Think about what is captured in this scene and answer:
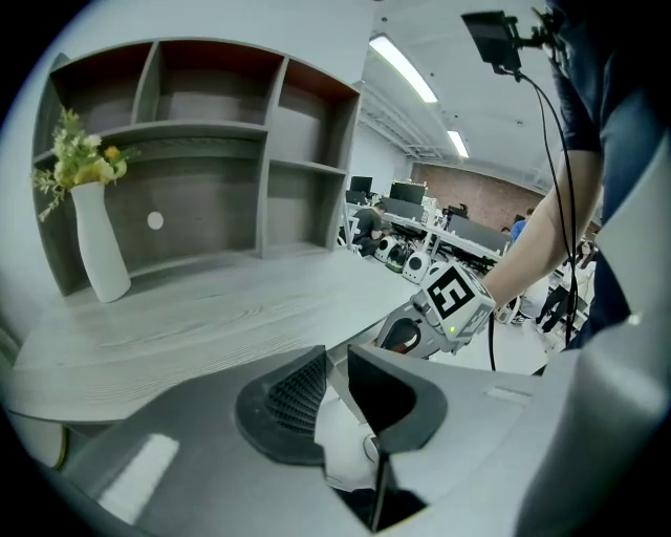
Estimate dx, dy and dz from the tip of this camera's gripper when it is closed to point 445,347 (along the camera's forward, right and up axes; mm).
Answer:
(67, 141, -54)

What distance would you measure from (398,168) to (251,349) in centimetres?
525.3

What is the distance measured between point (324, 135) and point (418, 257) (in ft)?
6.097

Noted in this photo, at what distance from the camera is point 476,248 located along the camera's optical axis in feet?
4.970

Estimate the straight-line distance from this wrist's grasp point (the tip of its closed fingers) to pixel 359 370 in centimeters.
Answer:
2.3

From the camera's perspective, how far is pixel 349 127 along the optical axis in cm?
40.9

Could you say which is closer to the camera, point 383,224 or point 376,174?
point 383,224

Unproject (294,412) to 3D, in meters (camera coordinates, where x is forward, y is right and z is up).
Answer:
(0.068, -0.022, -0.079)

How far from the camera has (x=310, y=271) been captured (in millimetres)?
417

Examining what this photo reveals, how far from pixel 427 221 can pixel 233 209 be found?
2346 millimetres

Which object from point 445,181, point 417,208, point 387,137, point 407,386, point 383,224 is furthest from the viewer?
point 445,181

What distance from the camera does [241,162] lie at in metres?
0.363

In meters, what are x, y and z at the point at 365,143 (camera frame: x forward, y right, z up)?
(3.074, 0.700, 2.904)

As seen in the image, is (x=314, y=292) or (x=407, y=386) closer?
(x=407, y=386)

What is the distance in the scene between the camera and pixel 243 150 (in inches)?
13.49

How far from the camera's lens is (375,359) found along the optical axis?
0.085 m

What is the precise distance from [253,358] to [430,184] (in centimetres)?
558.0

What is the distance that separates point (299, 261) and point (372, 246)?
1.760 meters

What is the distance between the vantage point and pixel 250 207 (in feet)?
1.436

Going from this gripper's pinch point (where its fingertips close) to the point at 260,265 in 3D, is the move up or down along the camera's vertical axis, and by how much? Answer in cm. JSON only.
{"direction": "up", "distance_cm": 6.1}

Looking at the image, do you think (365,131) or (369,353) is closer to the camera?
(369,353)

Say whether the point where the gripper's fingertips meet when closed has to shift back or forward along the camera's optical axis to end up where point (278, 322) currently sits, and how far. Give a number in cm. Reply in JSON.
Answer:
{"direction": "forward", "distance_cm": 13.6}

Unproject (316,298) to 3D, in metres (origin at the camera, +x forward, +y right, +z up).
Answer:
(0.320, -0.039, -0.061)

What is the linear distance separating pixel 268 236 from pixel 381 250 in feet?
7.005

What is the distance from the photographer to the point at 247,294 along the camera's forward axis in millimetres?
293

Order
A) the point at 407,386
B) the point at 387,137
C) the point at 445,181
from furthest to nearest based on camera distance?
the point at 445,181, the point at 387,137, the point at 407,386

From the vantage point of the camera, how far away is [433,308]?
0.189 metres
